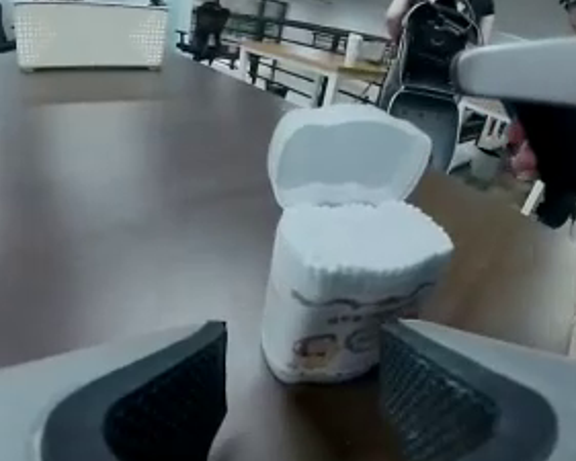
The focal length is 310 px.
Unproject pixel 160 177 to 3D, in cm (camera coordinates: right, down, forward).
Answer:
(-11.5, -4.5, 26.7)

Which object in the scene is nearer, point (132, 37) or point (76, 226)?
point (76, 226)

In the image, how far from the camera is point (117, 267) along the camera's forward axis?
0.581 feet

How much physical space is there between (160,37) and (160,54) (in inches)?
1.54

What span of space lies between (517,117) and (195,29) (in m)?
4.297

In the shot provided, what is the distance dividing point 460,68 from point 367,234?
9.8 centimetres

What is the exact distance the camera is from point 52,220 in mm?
193

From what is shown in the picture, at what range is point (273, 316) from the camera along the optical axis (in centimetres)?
12.9

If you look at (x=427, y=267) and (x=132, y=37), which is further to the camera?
(x=132, y=37)

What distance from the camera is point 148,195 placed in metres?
0.241

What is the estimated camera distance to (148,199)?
0.236 m

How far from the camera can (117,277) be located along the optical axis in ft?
0.560

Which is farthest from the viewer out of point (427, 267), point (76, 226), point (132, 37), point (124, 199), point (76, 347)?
point (132, 37)

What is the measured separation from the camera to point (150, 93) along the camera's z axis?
1.553ft

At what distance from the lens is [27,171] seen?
0.232m

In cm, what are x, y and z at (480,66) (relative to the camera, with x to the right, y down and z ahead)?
(9.0, -7.4, 11.5)

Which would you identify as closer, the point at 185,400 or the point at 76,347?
the point at 185,400

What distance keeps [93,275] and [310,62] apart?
5.807ft

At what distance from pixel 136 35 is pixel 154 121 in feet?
1.278

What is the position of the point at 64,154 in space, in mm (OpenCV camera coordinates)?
(-222, -66, 266)

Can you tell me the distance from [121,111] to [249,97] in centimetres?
25.0

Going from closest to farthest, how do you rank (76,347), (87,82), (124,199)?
1. (76,347)
2. (124,199)
3. (87,82)

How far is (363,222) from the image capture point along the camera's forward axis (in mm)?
119
